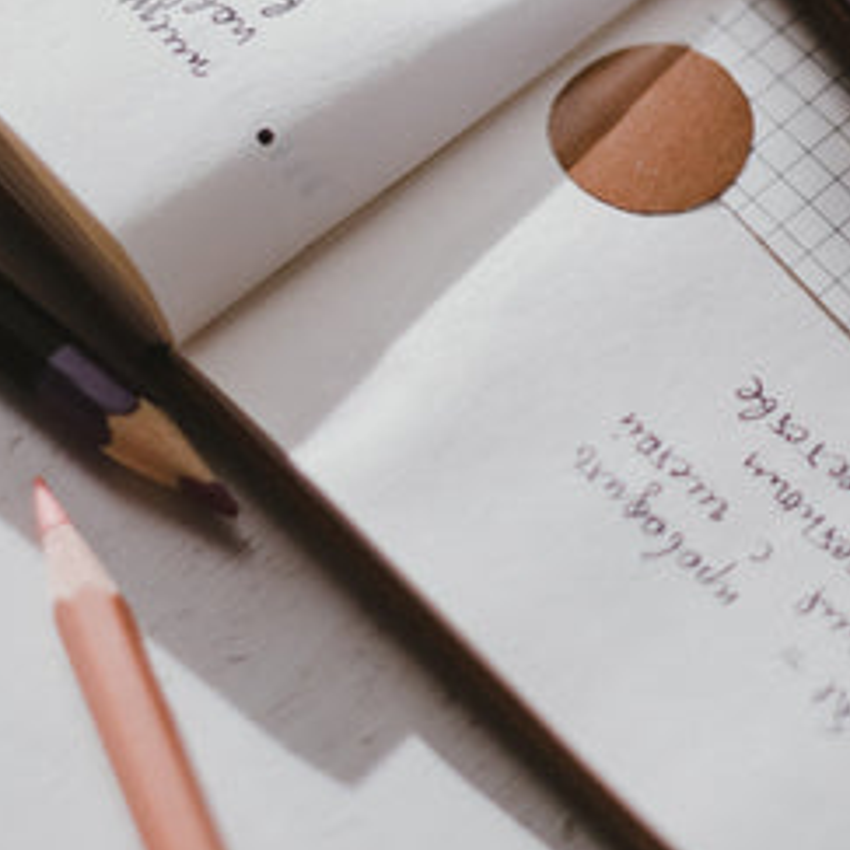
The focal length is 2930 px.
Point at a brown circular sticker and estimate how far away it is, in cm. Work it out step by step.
Position in the image: (652, 127)
Edge pixels: (550, 127), (750, 127)
Apparent size = 750 − 550 = 200 px
Real size ≈ 1.9 cm
Distance from the camera = focal length × real size / apparent size = 2930 × 1.9 / 200 = 27.8 cm
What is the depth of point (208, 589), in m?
0.270
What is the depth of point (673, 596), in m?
0.265
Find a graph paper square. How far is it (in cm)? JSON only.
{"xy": [837, 194], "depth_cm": 28.3}
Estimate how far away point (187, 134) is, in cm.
27.2
